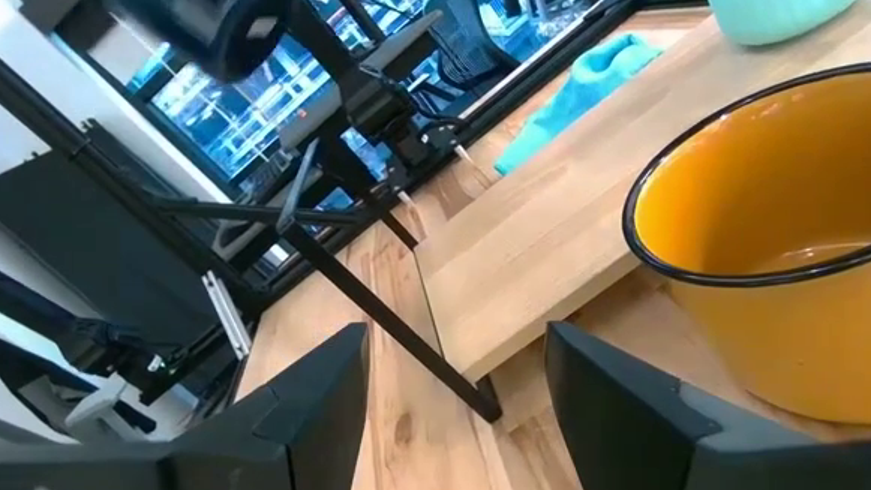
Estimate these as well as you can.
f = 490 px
**If the camera pans steadily, which direction, left or right, makes the teal mug near 765,15 drop out of view soonest? Return JSON.**
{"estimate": "left"}

**Which half of the photo should I crop off to keep the amber mug near 756,207, left or right? Return JSON.**
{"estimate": "left"}

